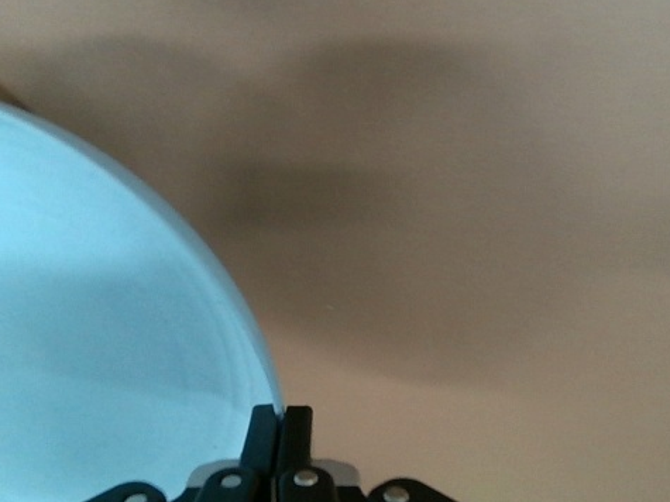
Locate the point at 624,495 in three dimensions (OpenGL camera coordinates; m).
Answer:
(0.187, -0.158, -0.361)

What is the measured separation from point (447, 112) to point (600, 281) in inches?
4.72

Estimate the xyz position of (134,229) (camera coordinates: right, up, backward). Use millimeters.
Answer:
(-57, 6, -154)

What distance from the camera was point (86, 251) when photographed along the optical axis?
16.3 cm

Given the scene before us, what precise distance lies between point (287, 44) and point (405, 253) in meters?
0.125

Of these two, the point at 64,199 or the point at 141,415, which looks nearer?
the point at 64,199

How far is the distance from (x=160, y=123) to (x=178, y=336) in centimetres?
16.1

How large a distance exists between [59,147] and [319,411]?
0.281m

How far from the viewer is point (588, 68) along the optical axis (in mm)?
234

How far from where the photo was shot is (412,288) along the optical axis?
312 millimetres

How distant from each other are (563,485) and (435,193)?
228mm

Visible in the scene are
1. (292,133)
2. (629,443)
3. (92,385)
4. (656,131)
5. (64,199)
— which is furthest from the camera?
(629,443)

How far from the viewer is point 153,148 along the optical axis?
0.301 m

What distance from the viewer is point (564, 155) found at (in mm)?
255

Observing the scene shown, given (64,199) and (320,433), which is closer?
(64,199)

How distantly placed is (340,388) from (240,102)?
0.197 m

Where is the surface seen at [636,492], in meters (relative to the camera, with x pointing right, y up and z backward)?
(0.193, -0.155, -0.358)

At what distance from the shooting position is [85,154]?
0.132m

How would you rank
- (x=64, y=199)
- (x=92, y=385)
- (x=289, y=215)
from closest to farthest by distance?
(x=64, y=199), (x=92, y=385), (x=289, y=215)

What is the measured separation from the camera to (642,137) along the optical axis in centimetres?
24.4

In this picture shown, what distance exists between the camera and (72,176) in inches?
5.90

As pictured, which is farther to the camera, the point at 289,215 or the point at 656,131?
the point at 289,215

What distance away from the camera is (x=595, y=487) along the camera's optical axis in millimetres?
363
